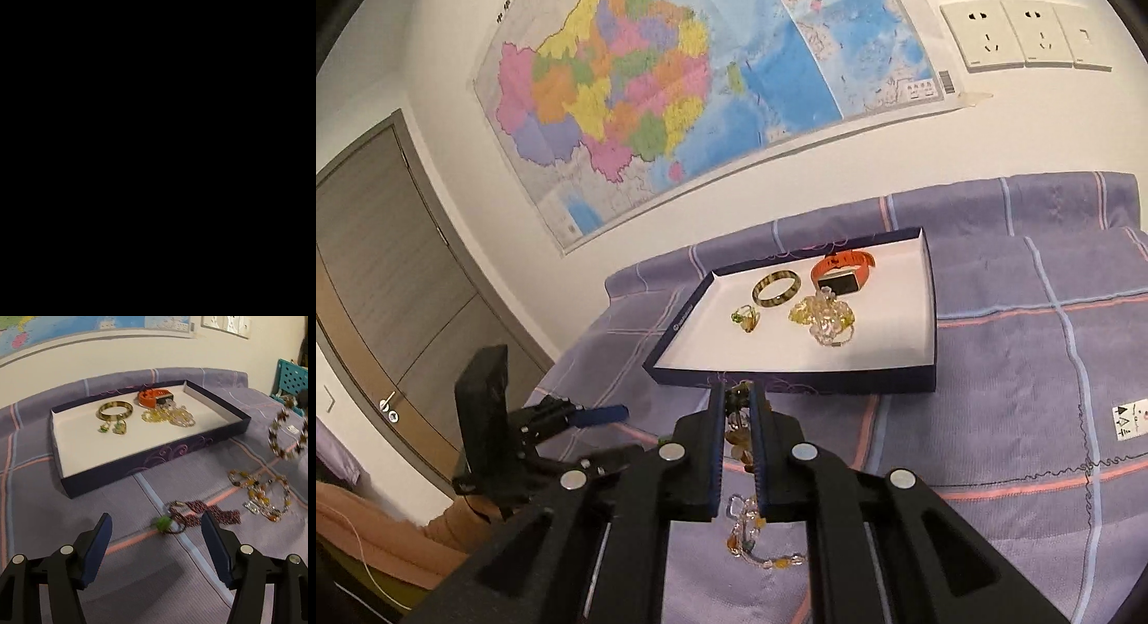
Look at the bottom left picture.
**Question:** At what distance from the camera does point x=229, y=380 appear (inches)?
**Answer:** 20.4 in

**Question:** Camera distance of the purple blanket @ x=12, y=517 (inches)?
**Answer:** 5.7 in

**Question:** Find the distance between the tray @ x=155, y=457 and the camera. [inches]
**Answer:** 7.8 in

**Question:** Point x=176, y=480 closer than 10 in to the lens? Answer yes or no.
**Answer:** Yes

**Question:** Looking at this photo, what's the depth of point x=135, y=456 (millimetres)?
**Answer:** 181 mm

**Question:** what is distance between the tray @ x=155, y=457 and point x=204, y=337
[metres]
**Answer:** 0.452 m

